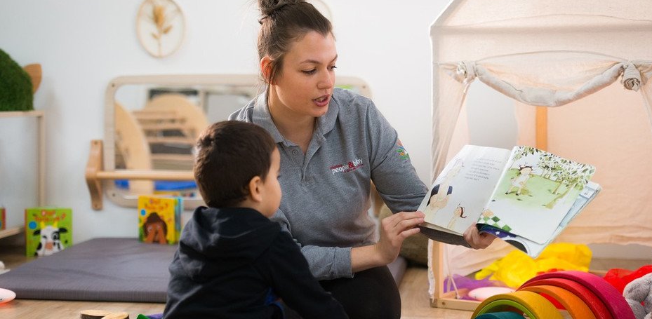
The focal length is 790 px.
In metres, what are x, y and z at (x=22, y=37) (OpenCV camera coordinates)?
(-1.44, -0.58, 3.75)

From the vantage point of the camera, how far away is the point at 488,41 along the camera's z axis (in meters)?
2.55

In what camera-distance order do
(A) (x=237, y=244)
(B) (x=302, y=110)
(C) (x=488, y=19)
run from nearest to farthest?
(A) (x=237, y=244), (B) (x=302, y=110), (C) (x=488, y=19)

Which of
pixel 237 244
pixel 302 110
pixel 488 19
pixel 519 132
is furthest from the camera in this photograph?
pixel 519 132

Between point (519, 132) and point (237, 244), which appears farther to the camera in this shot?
point (519, 132)

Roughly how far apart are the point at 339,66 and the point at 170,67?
0.79 metres

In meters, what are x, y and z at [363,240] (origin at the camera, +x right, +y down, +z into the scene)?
(0.09, 0.20, 1.98)

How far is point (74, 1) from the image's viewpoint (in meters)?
3.73

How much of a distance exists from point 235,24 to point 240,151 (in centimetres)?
227

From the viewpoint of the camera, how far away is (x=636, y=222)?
122 inches

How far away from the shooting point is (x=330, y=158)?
193 cm

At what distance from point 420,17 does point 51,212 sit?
188 cm

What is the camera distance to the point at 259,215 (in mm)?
1458

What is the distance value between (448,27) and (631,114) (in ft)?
3.21

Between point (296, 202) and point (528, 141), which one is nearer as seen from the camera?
point (296, 202)

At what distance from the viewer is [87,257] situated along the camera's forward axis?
326 centimetres

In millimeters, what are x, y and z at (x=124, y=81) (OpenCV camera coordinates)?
(-938, -363, 3680)

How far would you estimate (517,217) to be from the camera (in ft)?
5.47

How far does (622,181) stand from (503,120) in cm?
57

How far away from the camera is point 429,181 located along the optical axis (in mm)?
3514

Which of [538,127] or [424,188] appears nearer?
[424,188]

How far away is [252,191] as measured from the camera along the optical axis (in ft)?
4.77

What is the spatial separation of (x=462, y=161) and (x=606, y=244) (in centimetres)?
186
